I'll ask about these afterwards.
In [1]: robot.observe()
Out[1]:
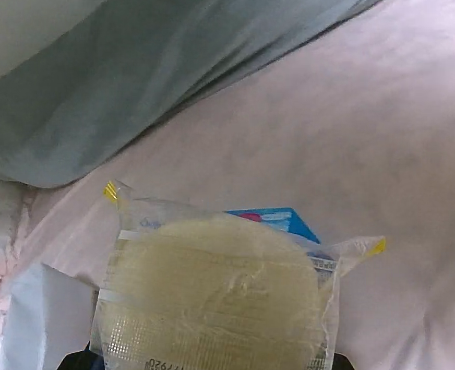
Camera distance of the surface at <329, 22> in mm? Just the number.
438
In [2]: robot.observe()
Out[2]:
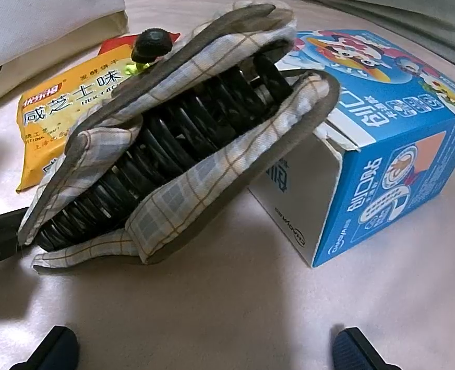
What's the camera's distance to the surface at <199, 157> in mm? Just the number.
89
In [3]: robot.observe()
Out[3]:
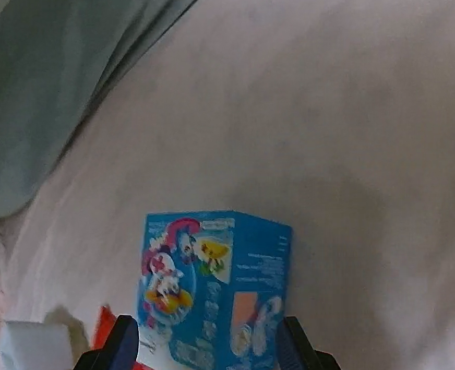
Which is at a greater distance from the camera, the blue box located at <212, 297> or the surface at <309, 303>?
surface at <309, 303>
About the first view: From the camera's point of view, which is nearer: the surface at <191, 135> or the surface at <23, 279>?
surface at <23, 279>
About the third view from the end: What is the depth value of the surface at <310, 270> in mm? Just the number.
88
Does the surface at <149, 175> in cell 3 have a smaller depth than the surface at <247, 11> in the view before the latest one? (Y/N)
N
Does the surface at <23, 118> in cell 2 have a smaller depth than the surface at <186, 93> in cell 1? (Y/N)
Y
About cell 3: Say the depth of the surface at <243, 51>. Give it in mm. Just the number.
271
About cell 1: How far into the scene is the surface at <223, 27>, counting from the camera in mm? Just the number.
442
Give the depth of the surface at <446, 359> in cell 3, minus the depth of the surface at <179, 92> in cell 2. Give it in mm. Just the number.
35
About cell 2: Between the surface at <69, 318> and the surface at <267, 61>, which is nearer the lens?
surface at <267, 61>
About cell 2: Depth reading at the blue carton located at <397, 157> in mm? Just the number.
96
